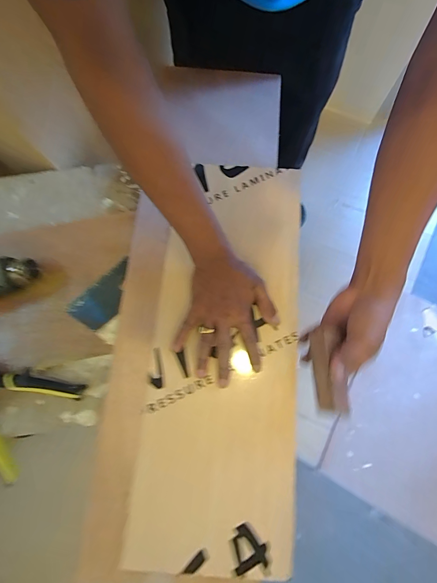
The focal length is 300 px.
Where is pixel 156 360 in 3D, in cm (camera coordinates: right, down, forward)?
(-8.9, 9.9, 44.8)

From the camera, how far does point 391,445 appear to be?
0.964 m

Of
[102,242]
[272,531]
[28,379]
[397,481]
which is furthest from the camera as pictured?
[397,481]

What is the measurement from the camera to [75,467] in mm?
1109

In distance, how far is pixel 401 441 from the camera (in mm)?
967

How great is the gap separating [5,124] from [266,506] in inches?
39.25

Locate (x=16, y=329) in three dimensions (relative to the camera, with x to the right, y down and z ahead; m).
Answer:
(-0.313, 0.057, 0.483)

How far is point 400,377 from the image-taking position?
1006 mm

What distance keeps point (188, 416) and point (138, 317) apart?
0.520 feet

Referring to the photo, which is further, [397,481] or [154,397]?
[397,481]

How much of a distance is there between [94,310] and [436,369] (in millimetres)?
1101

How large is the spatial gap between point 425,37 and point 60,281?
565 mm

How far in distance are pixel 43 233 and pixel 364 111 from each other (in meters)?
1.294

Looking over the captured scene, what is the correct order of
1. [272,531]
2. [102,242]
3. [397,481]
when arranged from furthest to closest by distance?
1. [397,481]
2. [102,242]
3. [272,531]

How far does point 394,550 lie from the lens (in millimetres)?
889

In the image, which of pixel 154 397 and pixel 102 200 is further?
pixel 102 200

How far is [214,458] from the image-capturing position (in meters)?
0.413

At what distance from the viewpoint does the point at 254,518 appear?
1.313ft

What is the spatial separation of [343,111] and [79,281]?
1.270 meters

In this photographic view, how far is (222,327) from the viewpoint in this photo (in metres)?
0.432

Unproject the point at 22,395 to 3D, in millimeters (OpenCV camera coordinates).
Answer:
(-299, 158, 484)

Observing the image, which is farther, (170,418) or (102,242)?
(102,242)

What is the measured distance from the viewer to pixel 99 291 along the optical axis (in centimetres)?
49.6
